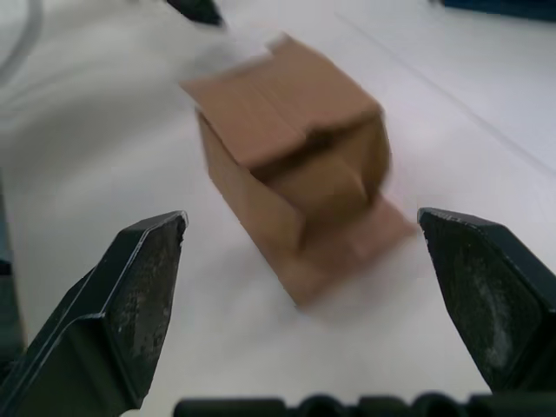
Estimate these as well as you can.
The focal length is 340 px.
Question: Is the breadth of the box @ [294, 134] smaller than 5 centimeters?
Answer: No.

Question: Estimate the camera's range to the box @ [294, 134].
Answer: It's roughly 19.5 centimeters from the lens.

